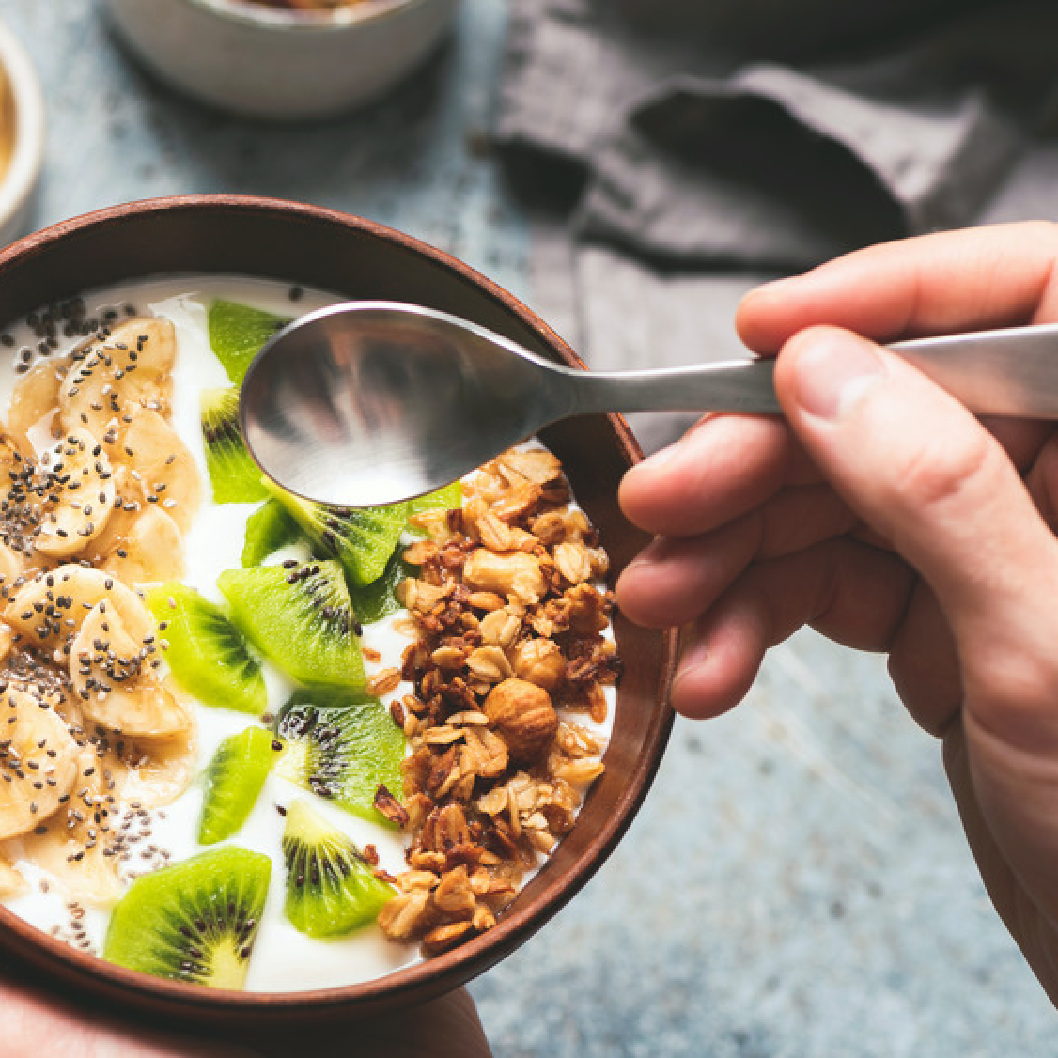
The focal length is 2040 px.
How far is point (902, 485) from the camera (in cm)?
29.8
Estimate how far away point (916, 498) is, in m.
0.298
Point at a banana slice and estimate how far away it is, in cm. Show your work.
Location: (21, 763)
Endpoints: (8, 837), (32, 692)
Size in pixels = √((32 - 8)² + (837 - 692)²) = 147 px
Actual size ≈ 2.4 cm
Distance from the camera = focal length · actual size / size in pixels = 2040 · 2.4 / 147 = 33.3 cm
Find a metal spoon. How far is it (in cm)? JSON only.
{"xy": [502, 391], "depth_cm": 33.3}
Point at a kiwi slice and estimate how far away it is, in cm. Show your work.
Location: (192, 919)
Endpoints: (109, 961), (269, 880)
Size in pixels = √((269 - 109)² + (961 - 880)²) = 179 px
Actual size ≈ 2.9 cm
Distance from the camera = focal length · actual size / size in pixels = 2040 · 2.9 / 179 = 33.1 cm
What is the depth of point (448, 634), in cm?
34.7
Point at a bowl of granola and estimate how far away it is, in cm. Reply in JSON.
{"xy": [217, 632], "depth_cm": 34.4}
